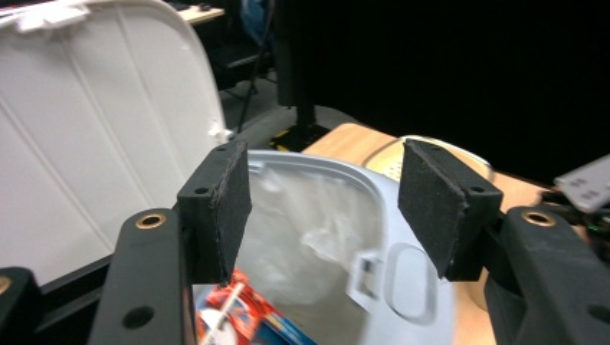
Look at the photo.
Which has the lower depth value, the spot at pixel <212, 52> or the spot at pixel <379, 252>?
A. the spot at pixel <212, 52> B. the spot at pixel <379, 252>
-> B
depth check: the spot at pixel <164, 102> vs the spot at pixel <333, 306>, which is farther
A. the spot at pixel <333, 306> B. the spot at pixel <164, 102>
-> A
Find the depth of the spot at pixel <120, 137>.
A. 76 mm B. 160 mm C. 338 mm
-> B
